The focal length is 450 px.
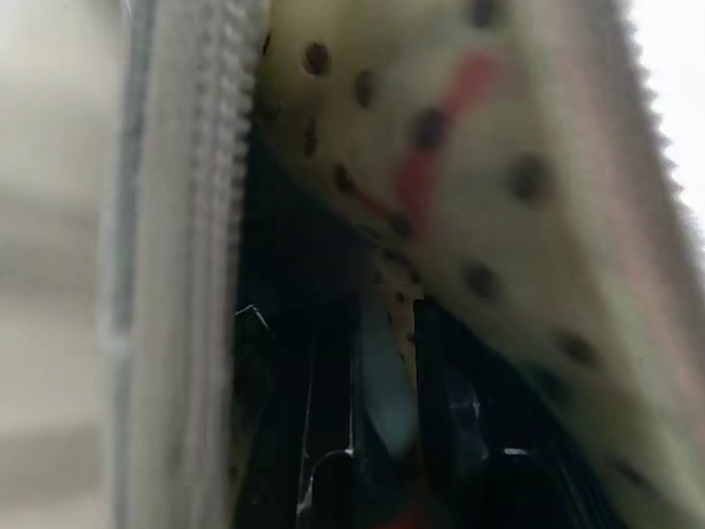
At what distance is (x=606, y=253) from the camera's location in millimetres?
54

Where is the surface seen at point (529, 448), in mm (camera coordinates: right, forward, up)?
(22, 58, -23)

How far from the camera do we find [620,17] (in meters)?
0.046

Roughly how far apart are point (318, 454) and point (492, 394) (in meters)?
0.025

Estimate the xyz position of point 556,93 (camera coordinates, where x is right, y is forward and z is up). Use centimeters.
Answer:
(2.4, 5.4, 2.0)

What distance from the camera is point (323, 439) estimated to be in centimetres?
5.9

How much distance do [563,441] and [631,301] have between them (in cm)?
2.0

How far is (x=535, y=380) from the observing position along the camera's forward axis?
0.064 m

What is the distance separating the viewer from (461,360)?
67 mm

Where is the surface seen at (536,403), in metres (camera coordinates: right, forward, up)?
(0.025, 0.062, -0.019)

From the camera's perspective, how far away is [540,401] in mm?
63

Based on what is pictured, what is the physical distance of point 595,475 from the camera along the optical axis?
0.057 meters

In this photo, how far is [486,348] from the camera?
2.70 inches

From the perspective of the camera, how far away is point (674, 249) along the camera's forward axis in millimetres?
45

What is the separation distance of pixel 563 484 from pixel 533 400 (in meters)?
0.011

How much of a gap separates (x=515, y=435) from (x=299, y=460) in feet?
0.092

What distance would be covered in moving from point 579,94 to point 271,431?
0.055 m
